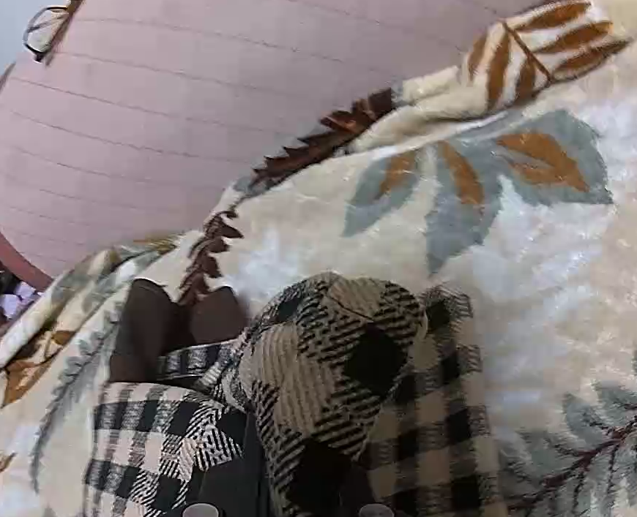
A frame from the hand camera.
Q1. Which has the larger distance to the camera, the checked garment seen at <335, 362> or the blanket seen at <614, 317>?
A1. blanket

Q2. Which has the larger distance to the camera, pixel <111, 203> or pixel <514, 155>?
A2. pixel <111, 203>

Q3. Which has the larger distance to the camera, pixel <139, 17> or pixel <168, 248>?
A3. pixel <168, 248>

